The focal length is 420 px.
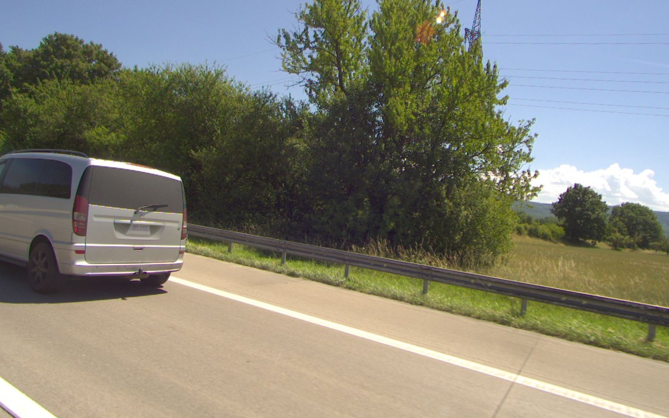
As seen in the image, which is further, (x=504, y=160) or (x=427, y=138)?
(x=504, y=160)

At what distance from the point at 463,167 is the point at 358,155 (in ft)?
13.7

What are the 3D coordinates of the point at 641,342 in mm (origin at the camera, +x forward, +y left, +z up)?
(6936, -5182, -2166)

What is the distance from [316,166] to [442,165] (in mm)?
4777

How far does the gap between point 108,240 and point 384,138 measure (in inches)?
520

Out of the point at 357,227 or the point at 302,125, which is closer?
the point at 357,227

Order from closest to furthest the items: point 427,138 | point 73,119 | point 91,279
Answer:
point 91,279, point 427,138, point 73,119

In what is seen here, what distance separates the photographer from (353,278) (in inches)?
410

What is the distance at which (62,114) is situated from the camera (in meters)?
23.6

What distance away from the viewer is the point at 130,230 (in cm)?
468

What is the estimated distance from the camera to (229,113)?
829 inches

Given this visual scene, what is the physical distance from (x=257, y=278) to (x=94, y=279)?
14.6ft

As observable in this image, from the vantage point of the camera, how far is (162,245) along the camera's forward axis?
16.5 ft

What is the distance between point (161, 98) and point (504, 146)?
54.3 ft

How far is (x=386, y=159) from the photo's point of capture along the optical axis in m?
15.0

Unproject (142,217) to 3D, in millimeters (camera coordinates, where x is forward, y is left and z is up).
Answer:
(4808, 2217, -100)

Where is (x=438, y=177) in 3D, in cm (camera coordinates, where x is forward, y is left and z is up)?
(1543, -388, 113)

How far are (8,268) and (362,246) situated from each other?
10.5m

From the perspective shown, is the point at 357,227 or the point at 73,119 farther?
the point at 73,119

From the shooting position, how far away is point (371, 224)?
15859 millimetres

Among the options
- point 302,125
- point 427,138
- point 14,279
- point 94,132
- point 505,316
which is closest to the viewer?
point 14,279

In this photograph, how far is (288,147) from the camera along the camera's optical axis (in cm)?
1794

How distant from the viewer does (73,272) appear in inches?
203
